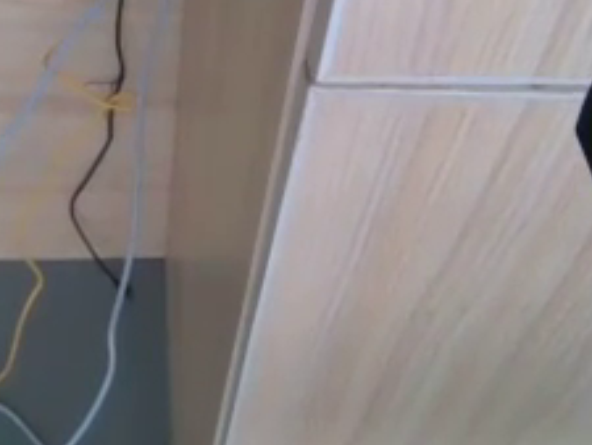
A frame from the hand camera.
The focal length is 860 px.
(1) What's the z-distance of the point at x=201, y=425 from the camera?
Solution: Around 711 mm
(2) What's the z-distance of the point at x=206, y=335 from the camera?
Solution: Around 674 mm
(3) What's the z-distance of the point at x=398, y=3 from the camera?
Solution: Around 313 mm
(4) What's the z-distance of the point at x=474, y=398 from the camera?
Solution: Around 614 mm
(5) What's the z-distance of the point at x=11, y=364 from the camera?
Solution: Around 1101 mm
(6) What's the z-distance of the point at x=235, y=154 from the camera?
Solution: Around 511 mm
